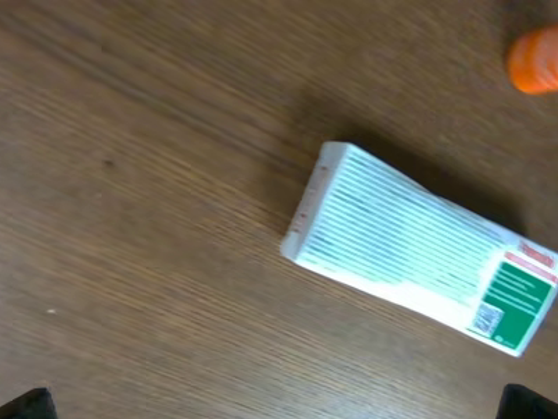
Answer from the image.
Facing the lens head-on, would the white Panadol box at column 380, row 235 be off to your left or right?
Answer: Left.
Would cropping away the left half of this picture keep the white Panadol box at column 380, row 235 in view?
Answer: Yes.
